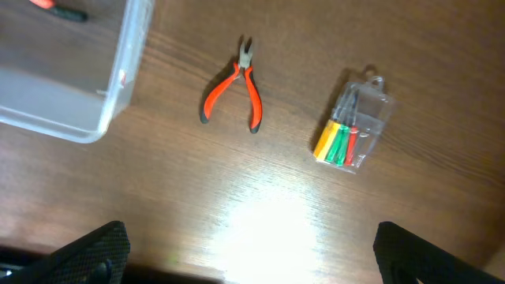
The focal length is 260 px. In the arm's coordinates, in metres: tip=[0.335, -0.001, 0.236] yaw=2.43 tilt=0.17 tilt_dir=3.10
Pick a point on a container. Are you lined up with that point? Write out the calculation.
Container: pixel (71, 60)
Spot straight below the gripper: (225, 107)
Error right in the image ≈ -0.173 m
Error up in the image ≈ 0.058 m
Image right, in the arm's axes = (cos(yaw), sin(yaw)) = (cos(2.43), sin(2.43)) = (-0.757, 0.653)
Image up, in the arm's axes = (-sin(yaw), cos(yaw)) = (-0.653, -0.757)
Move = error right × image right + error up × image up = -0.173 × (-0.757, 0.653) + 0.058 × (-0.653, -0.757) = (0.093, -0.157) m
Target = tip + move = (0.335, -0.001) + (0.093, -0.157) = (0.428, -0.158) m
Distance to move = √(0.093² + (-0.157)²) = 0.182 m
Lined up (within 0.02 m)? 0.182 ≥ 0.02, so no
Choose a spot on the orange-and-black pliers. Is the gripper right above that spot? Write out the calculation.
Orange-and-black pliers: pixel (242, 64)
Spot straight below the gripper: (225, 107)
Error right in the image ≈ 0.021 m
Error up in the image ≈ 0.054 m
Image right, in the arm's axes = (cos(yaw), sin(yaw)) = (cos(2.43), sin(2.43)) = (-0.757, 0.653)
Image up, in the arm's axes = (-sin(yaw), cos(yaw)) = (-0.653, -0.757)
Move = error right × image right + error up × image up = 0.021 × (-0.757, 0.653) + 0.054 × (-0.653, -0.757) = (-0.051, -0.027) m
Target = tip + move = (0.335, -0.001) + (-0.051, -0.027) = (0.284, -0.028) m
Distance to move = √((-0.051)² + (-0.027)²) = 0.058 m
Lined up (within 0.02 m)? 0.058 ≥ 0.02, so no
